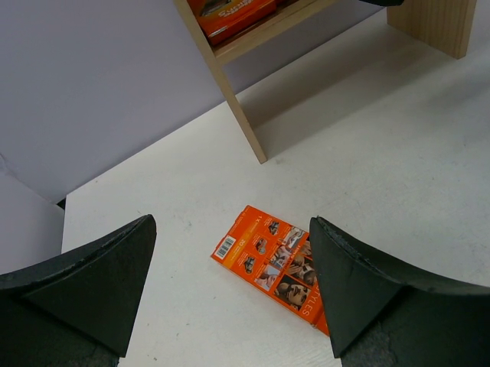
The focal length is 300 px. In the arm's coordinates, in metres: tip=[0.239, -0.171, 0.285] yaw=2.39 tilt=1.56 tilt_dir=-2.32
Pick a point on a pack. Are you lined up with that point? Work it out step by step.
Pack: pixel (267, 256)
Where the gripper would land if lowered straight down: (324, 340)
Error right in the picture ≈ -0.057 m
Error up in the picture ≈ 0.103 m
Picture right, in the arm's axes = (cos(yaw), sin(yaw)) = (cos(2.39), sin(2.39)) = (-0.731, 0.683)
Picture up, in the arm's axes = (-sin(yaw), cos(yaw)) = (-0.683, -0.731)
Move = error right * picture right + error up * picture up = -0.057 * (-0.731, 0.683) + 0.103 * (-0.683, -0.731) = (-0.029, -0.114) m
New position = tip + move = (0.239, -0.171) + (-0.029, -0.114) = (0.210, -0.285) m
Distance to move = sqrt((-0.029)^2 + (-0.114)^2) = 0.118 m
Lined up (within 0.02 m)? 0.118 >= 0.02, so no
